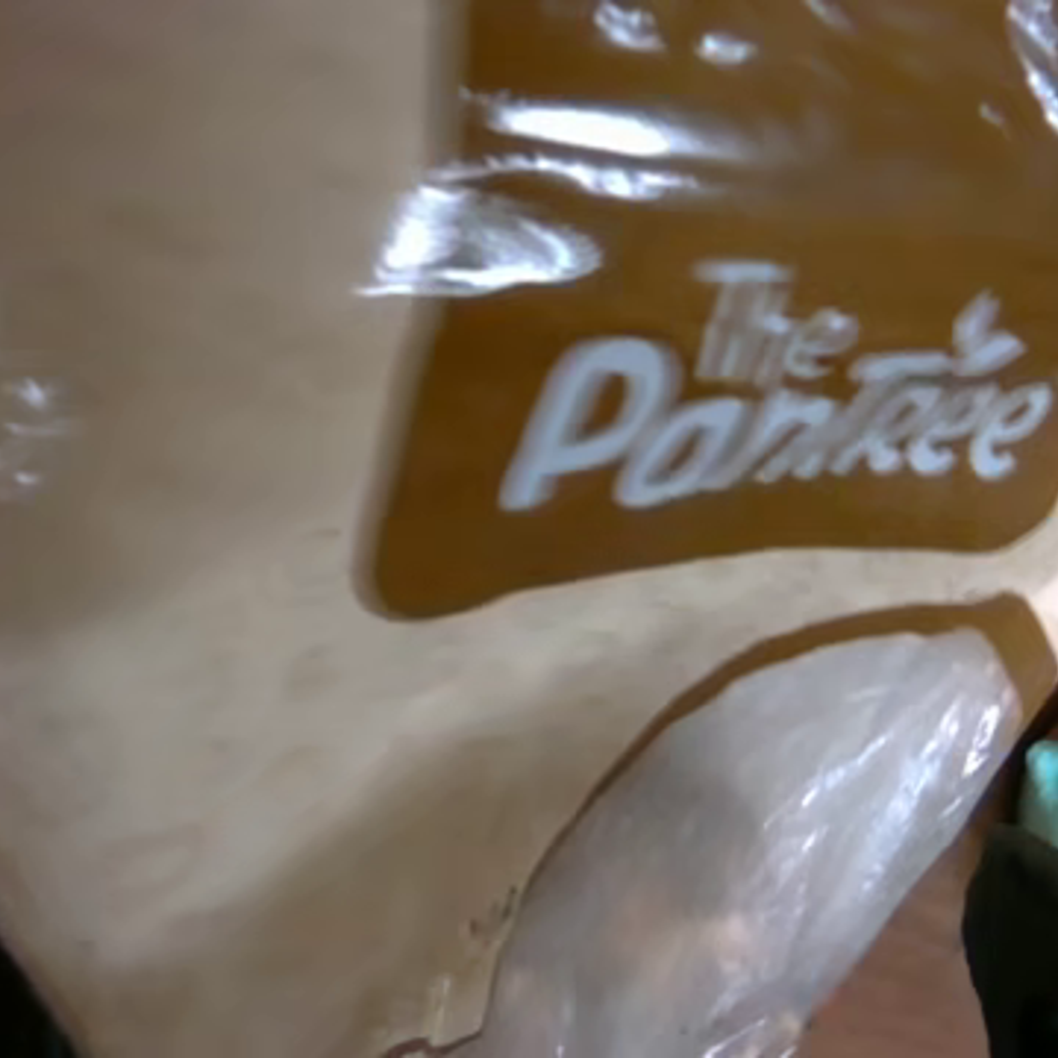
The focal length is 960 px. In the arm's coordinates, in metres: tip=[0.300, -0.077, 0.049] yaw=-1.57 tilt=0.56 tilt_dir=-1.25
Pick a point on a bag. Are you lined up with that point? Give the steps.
Bag: pixel (292, 586)
Where the gripper would land: (365, 652)
Offset right in the picture ≈ -0.010 m
Offset up in the picture ≈ 0.012 m
Picture right, in the arm's axes = (cos(yaw), sin(yaw)) = (cos(-1.57), sin(-1.57)) = (0.001, -1.000)
Picture up, in the arm's axes = (-sin(yaw), cos(yaw)) = (1.000, 0.001)
Move = offset right · picture right + offset up · picture up = -0.010 · (0.001, -1.000) + 0.012 · (1.000, 0.001) = (0.012, 0.010) m
Goal = tip + move = (0.300, -0.077) + (0.012, 0.010) = (0.312, -0.067) m
Distance to move = √(0.012² + 0.010²) = 0.016 m
Lined up (within 0.02 m)? 0.016 < 0.02, so yes
